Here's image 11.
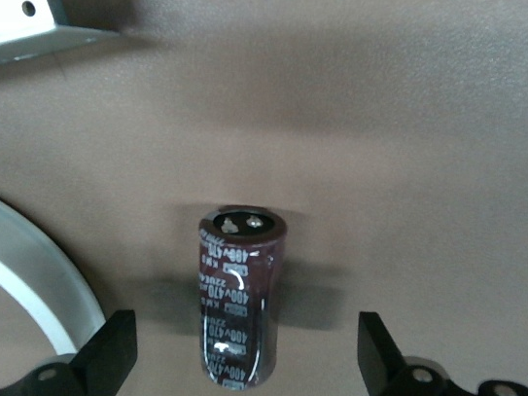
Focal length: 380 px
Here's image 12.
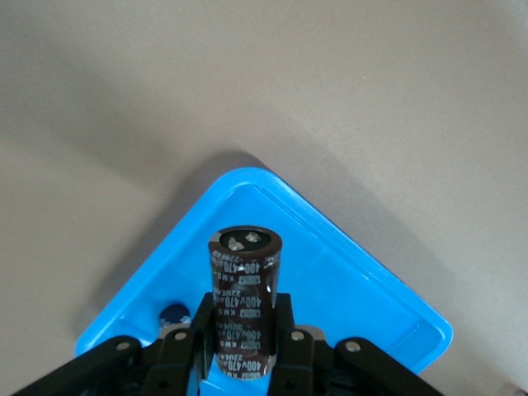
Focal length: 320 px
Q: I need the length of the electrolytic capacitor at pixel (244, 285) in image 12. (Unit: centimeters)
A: ~6.5 cm.
